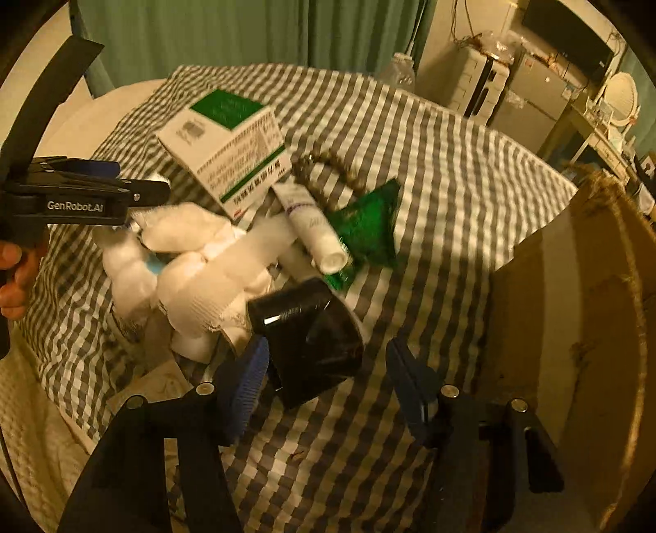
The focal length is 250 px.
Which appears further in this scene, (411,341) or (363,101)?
(363,101)

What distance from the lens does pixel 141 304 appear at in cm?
12.8

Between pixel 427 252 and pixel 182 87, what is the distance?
0.470 metres

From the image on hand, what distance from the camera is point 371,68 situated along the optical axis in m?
1.418

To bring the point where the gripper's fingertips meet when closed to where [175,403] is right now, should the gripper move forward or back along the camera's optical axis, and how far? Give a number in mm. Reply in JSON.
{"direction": "back", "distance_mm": 65}

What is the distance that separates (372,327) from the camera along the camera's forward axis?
179 mm

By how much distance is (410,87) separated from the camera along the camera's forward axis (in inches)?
42.29

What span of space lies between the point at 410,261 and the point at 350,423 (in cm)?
13.3

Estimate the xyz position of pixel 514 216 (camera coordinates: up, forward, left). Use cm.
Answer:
(6.7, 22.7, -21.5)

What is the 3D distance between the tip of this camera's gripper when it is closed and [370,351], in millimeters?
56

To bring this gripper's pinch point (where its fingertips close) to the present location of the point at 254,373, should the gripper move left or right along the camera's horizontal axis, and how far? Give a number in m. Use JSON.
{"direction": "left", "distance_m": 0.028}

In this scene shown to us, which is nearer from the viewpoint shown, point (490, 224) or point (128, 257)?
point (128, 257)

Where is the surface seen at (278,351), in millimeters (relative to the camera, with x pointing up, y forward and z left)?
(-38, 121, 24)

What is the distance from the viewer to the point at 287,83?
287 mm

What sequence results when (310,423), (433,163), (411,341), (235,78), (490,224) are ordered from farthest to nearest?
(235,78) > (433,163) > (490,224) > (411,341) > (310,423)

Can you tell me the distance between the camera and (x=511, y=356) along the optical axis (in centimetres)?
13.0

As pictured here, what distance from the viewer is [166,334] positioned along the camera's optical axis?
149 millimetres

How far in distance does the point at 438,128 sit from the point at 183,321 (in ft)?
1.151

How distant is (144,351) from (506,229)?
359mm

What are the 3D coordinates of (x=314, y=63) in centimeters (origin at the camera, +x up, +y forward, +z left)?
(165.7, 147.2, 9.9)

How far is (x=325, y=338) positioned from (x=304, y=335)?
1.2 centimetres

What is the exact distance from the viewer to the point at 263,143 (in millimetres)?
173

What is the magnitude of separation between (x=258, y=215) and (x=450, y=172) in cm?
21.2

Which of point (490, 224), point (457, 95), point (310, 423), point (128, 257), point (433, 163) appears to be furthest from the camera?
point (457, 95)

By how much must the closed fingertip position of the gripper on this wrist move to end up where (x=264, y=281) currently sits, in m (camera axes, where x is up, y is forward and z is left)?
(0.032, 0.018, 0.038)

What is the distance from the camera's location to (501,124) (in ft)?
3.488

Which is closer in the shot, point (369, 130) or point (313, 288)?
point (313, 288)
